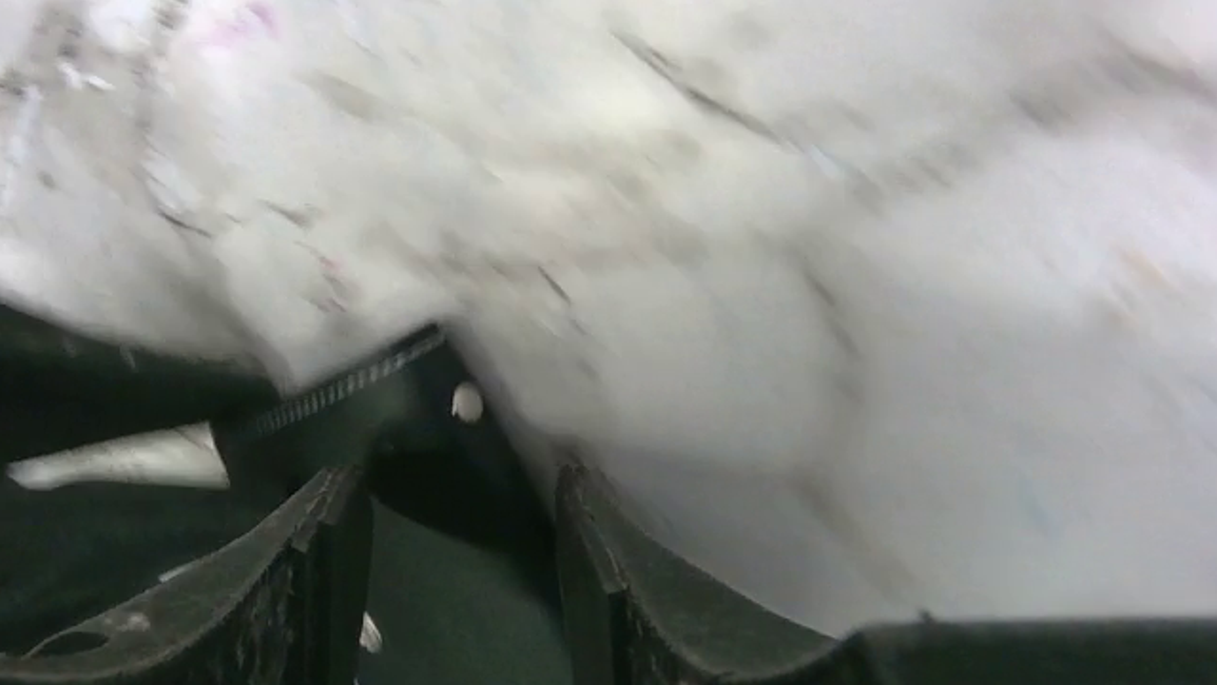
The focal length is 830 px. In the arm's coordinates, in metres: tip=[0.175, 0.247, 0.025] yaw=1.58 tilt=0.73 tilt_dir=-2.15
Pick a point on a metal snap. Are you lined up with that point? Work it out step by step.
Metal snap: at (468, 404)
Where the gripper would land if lowered vertically: (468, 476)
Offset right in the picture ≈ -0.004 m
Offset up in the picture ≈ 0.012 m
Picture right, in the arm's axes = (cos(yaw), sin(yaw)) = (cos(1.58), sin(1.58)) = (-0.009, 1.000)
Picture up, in the arm's axes = (-sin(yaw), cos(yaw)) = (-1.000, -0.009)
Move = offset right · picture right + offset up · picture up = -0.004 · (-0.009, 1.000) + 0.012 · (-1.000, -0.009) = (-0.012, -0.004) m
Goal = tip + move = (0.175, 0.247) + (-0.012, -0.004) = (0.163, 0.243) m
Length of the move = √((-0.012)² + (-0.004)²) = 0.013 m
Lined up (within 0.02 m)? 0.013 < 0.02, so yes
